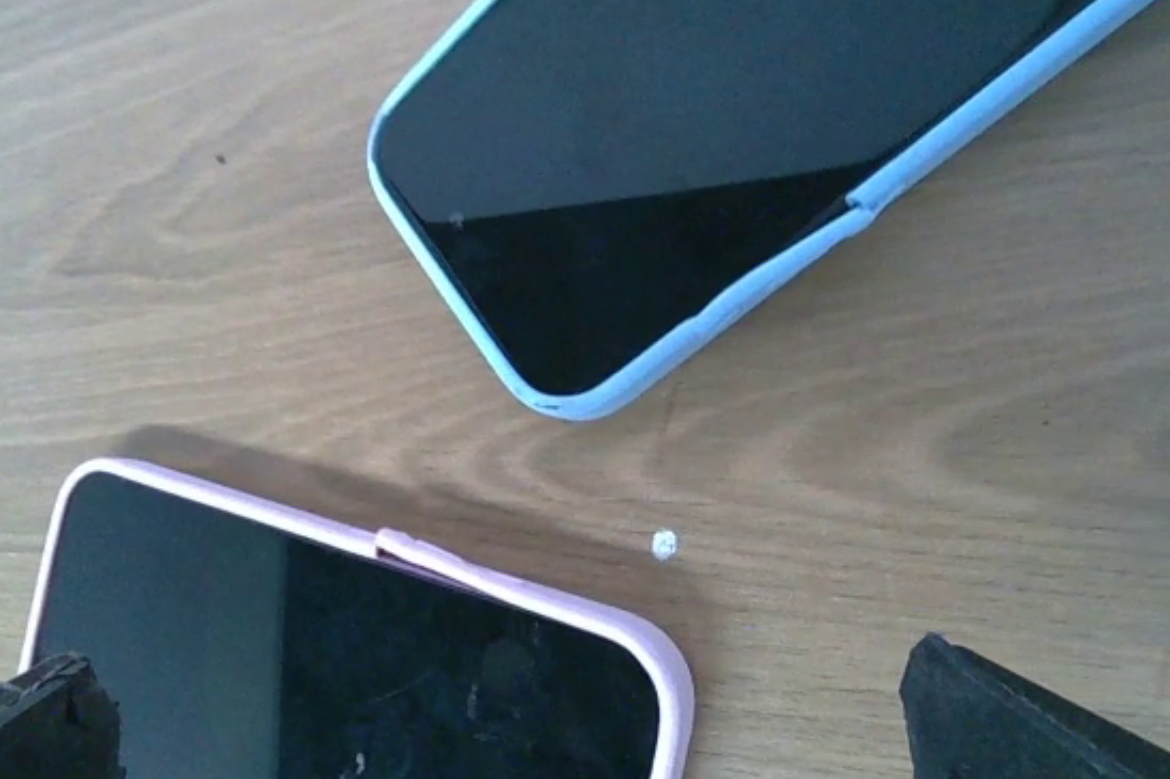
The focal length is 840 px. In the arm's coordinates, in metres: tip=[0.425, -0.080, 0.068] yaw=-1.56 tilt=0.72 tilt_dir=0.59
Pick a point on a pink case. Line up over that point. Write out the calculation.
Pink case: at (639, 637)
Where the gripper would land: (626, 645)
Offset right in the image ≈ 0.002 m
Offset up in the image ≈ 0.002 m
Image right, in the arm's axes = (cos(yaw), sin(yaw)) = (cos(-1.56), sin(-1.56)) = (0.011, -1.000)
Image up, in the arm's axes = (-sin(yaw), cos(yaw)) = (1.000, 0.011)
Move = offset right × image right + offset up × image up = 0.002 × (0.011, -1.000) + 0.002 × (1.000, 0.011) = (0.002, -0.002) m
New position = tip + move = (0.425, -0.080) + (0.002, -0.002) = (0.427, -0.082) m
Length of the move = √(0.002² + (-0.002)²) = 0.003 m
Lined up already (within 0.02 m)? 0.003 < 0.02, so yes
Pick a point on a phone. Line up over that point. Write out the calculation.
Phone: at (378, 726)
Where the gripper would land: (626, 645)
Offset right in the image ≈ -0.047 m
Offset up in the image ≈ -0.016 m
Image right, in the arm's axes = (cos(yaw), sin(yaw)) = (cos(-1.56), sin(-1.56)) = (0.011, -1.000)
Image up, in the arm's axes = (-sin(yaw), cos(yaw)) = (1.000, 0.011)
Move = offset right × image right + offset up × image up = -0.047 × (0.011, -1.000) + (-0.016) × (1.000, 0.011) = (-0.017, 0.047) m
New position = tip + move = (0.425, -0.080) + (-0.017, 0.047) = (0.408, -0.033) m
Length of the move = √((-0.017)² + 0.047²) = 0.050 m
Lined up already (within 0.02 m)? 0.050 ≥ 0.02, so no
